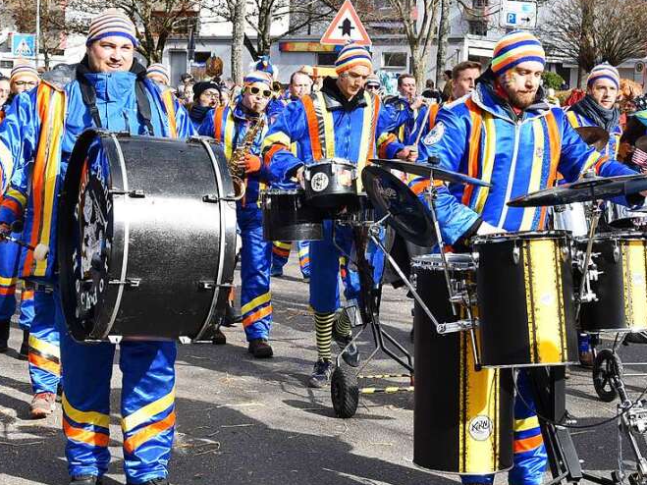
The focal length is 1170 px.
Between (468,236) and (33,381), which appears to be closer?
(468,236)

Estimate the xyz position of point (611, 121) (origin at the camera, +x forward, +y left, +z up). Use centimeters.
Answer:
(922, -223, 94)

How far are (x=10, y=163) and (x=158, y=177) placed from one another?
1025 millimetres

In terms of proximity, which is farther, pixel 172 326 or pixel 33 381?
pixel 33 381

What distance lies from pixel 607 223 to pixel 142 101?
9.70 ft

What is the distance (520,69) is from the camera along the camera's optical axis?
5.03 metres

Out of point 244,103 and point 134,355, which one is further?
point 244,103

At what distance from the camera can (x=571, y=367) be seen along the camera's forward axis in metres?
8.09

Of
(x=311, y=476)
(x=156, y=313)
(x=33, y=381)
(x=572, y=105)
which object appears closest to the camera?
(x=156, y=313)

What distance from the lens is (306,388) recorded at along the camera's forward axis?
7.32 m

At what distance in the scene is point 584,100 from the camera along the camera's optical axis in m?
9.25

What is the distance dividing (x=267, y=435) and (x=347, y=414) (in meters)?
0.56

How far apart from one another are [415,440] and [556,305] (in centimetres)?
90

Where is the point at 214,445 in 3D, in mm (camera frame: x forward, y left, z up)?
(5986, 558, -1038)

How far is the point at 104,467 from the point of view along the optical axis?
5.18 m

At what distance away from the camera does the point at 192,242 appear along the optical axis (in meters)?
4.38

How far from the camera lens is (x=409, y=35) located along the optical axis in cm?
3347

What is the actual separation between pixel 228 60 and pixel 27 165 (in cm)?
5438

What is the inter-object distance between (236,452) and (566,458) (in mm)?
1973

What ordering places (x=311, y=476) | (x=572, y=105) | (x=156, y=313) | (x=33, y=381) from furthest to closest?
(x=572, y=105) → (x=33, y=381) → (x=311, y=476) → (x=156, y=313)

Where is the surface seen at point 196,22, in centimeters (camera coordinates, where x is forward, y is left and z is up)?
(4353, 475, 827)

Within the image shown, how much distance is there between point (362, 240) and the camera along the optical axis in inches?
260

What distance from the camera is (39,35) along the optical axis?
51.0 metres
